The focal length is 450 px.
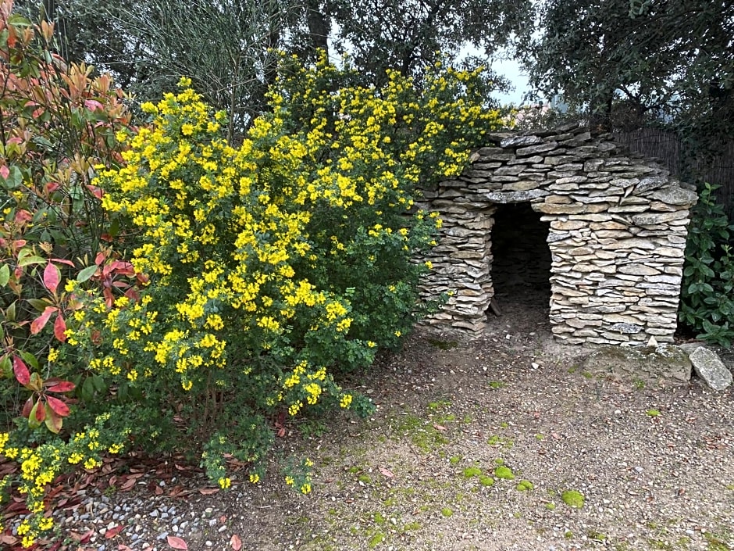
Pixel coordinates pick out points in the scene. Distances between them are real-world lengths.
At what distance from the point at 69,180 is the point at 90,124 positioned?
1.40 ft

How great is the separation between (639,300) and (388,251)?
2503 mm

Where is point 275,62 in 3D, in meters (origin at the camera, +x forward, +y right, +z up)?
(4.88, -0.99, 2.31)

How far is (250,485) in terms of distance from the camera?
2.59 m

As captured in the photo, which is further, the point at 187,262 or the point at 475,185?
the point at 475,185

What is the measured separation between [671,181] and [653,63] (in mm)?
999

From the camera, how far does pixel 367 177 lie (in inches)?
141

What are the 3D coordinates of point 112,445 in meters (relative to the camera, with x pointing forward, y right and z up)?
(2.19, -1.24, -0.82)

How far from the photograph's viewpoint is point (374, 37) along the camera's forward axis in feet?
17.5

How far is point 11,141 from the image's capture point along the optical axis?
210cm

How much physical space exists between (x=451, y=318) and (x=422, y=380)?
1.14m

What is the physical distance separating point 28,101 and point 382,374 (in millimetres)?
3067

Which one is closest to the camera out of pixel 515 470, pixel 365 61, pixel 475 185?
pixel 515 470

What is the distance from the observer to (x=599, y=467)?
2.86 m

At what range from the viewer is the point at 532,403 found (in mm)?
3645

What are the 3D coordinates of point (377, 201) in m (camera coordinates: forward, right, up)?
(3.47, 0.08, 0.57)

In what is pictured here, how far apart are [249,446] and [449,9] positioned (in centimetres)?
533

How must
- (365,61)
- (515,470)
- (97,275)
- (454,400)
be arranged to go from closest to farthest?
(97,275), (515,470), (454,400), (365,61)

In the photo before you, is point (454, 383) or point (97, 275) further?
point (454, 383)

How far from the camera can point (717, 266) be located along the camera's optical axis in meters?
4.14

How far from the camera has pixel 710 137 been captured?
4188mm

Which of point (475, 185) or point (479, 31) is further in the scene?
point (479, 31)

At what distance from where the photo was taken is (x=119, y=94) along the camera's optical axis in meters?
2.86
